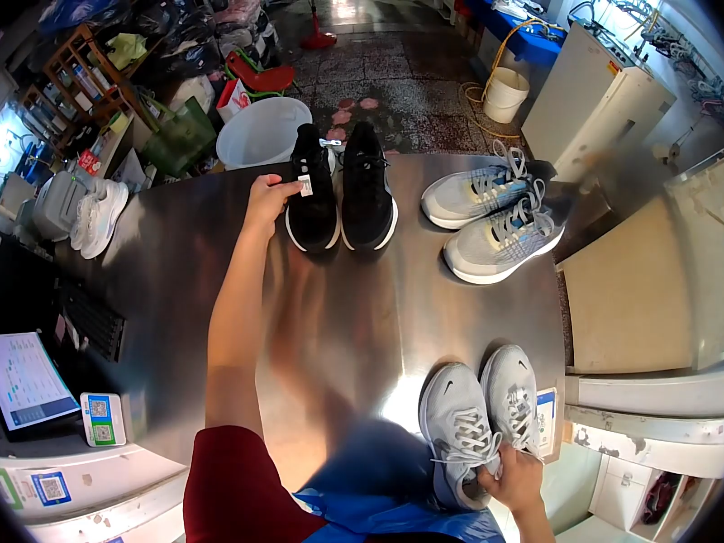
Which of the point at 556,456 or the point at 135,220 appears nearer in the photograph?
the point at 556,456

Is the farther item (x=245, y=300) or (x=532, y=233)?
(x=532, y=233)

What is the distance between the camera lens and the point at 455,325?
1675mm

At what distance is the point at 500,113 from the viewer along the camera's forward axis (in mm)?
1712

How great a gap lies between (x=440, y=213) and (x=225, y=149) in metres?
1.25

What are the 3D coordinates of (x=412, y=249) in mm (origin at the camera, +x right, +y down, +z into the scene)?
(322, -141, 1742)

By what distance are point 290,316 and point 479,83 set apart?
8.723ft

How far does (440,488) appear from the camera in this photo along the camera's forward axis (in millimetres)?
345

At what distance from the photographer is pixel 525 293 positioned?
1594 mm

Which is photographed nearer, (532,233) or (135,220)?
(532,233)

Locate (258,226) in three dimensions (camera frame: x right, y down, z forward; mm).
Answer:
(-151, -66, 384)

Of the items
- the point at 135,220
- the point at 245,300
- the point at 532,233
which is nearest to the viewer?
the point at 245,300

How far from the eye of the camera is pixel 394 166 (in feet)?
5.64

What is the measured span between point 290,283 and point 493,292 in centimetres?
151.4

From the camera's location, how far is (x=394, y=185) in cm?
169.4

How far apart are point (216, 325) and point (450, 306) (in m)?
1.61

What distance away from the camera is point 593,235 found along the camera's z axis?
1309 millimetres

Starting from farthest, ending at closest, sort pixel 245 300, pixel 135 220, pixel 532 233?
1. pixel 135 220
2. pixel 532 233
3. pixel 245 300

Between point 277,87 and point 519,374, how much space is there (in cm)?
212.6

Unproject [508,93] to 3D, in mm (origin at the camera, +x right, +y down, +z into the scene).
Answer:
(1122, -1329, 1571)

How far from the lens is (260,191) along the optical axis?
40.6 centimetres

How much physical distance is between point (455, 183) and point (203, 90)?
1.57 metres

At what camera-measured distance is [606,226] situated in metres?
1.21
